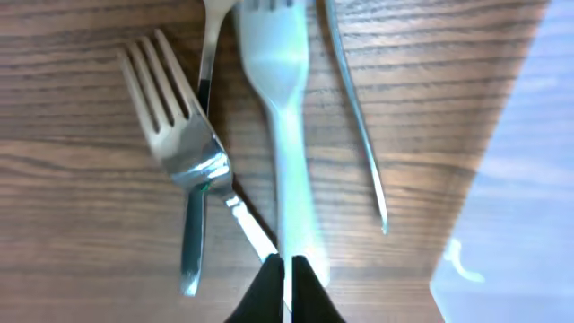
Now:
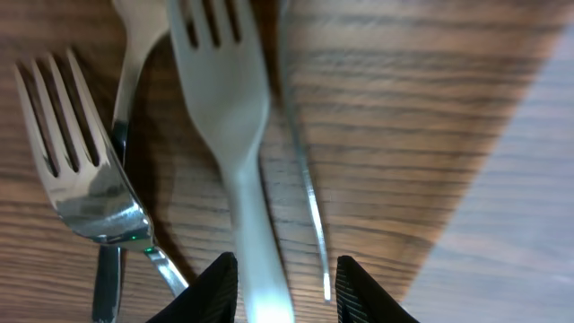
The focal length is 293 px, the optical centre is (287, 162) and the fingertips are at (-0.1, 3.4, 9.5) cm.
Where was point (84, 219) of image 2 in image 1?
[180, 167]
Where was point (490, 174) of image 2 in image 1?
[520, 96]
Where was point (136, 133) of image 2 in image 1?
[213, 92]
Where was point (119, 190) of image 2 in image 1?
[206, 139]
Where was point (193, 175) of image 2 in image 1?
[257, 127]
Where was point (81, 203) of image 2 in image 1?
[177, 152]
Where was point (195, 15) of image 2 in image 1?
out of view
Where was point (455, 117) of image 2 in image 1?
[481, 45]
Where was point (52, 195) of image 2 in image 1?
[155, 148]
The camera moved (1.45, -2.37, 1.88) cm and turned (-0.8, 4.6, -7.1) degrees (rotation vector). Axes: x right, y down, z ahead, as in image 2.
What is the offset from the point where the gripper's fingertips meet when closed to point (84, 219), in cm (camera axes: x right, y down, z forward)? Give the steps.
In image 1: (180, 167)
Lens distortion: small
Without the rotation = (180, 167) rotated by (0.8, -4.6, 7.1) degrees = (153, 148)
Shift in y = 148 - 219 = -71 px
Pixels from centre = 148 - 162 = -14 px
Depth = (focal length * move down - pixels from centre * move ahead) / shift = (293 * (-2.37) - (-14) * 1.88) / (-71) = (-694.41 - (-26.32)) / (-71) = -668.09 / (-71) = 9.4 cm
Right of the camera = (x - centre x) * depth / focal length = (84 - 287) * 9.4 / 293 = -6.5 cm
Down from the camera = (y - centre y) * depth / focal length = (219 - 162) * 9.4 / 293 = 1.8 cm
From the fingertips = (right, down, depth) - fingertips = (-6.5, 1.8, 9.4) - (-0.1, 3.4, 9.5) = (-6.4, -1.6, -0.1) cm
Is that point where the fingertips would close? no
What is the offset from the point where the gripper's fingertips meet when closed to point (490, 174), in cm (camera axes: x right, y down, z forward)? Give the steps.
In image 1: (520, 96)
Lens distortion: small
Without the rotation = (520, 96) rotated by (0.8, -4.6, 7.1) degrees = (490, 122)
Shift in y = 122 - 174 = -52 px
Pixels from centre = 122 - 162 = -40 px
Depth = (focal length * move down - pixels from centre * move ahead) / shift = (293 * (-2.37) - (-40) * 1.88) / (-52) = (-694.41 - (-75.2)) / (-52) = -619.21 / (-52) = 11.9 cm
Right of the camera = (x - centre x) * depth / focal length = (490 - 287) * 11.9 / 293 = 8.2 cm
Down from the camera = (y - centre y) * depth / focal length = (174 - 162) * 11.9 / 293 = 0.5 cm
From the fingertips = (right, down, depth) - fingertips = (8.2, 0.5, 11.9) - (-0.1, 3.4, 9.5) = (8.3, -2.9, 2.4) cm
Is that point where the fingertips would close? no
